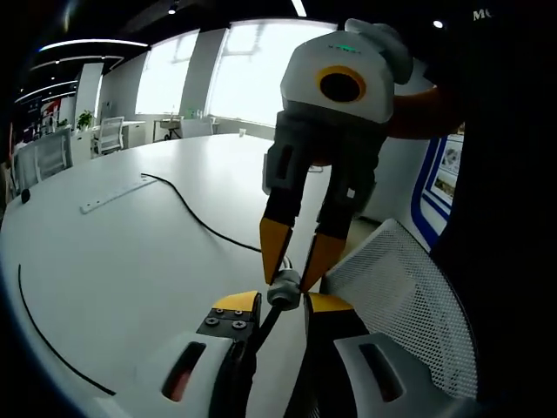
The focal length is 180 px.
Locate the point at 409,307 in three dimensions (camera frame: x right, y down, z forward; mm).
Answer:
(147, 111, 152)

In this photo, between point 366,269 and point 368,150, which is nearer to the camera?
point 368,150

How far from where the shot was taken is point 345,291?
267mm

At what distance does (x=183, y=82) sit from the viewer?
8.327ft

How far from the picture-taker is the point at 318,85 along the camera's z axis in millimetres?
87

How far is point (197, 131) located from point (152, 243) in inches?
60.66

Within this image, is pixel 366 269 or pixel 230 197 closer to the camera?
pixel 366 269

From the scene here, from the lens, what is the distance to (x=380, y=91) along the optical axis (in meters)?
0.076

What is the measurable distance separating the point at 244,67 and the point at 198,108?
1056 mm

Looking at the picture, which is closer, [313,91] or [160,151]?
[313,91]

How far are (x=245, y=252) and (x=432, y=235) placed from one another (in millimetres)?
1840

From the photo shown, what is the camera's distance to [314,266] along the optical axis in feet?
0.401

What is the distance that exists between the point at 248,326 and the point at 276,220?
0.074m

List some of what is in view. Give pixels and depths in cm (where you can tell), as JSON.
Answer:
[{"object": "black cable", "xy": [265, 329]}, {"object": "gland", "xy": [285, 293], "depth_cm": 11.2}]

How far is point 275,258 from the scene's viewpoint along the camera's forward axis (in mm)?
127

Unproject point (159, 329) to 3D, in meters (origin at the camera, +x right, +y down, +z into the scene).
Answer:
(-0.156, 0.153, 0.161)

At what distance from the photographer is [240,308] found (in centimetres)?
8.5

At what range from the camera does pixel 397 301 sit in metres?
0.173
